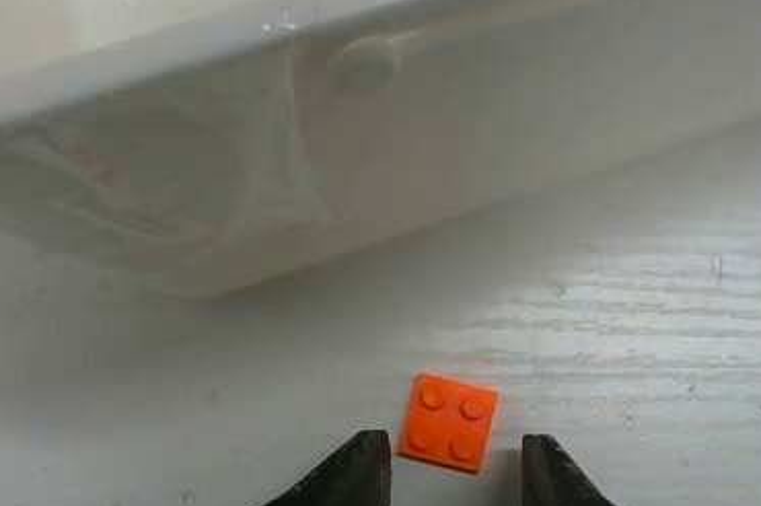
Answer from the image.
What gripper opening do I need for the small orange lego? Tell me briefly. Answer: Looks like 0.017 m.
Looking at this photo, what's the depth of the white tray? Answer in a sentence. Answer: It's 0.109 m away.
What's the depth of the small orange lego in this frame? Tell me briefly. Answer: About 0.156 m from the camera.
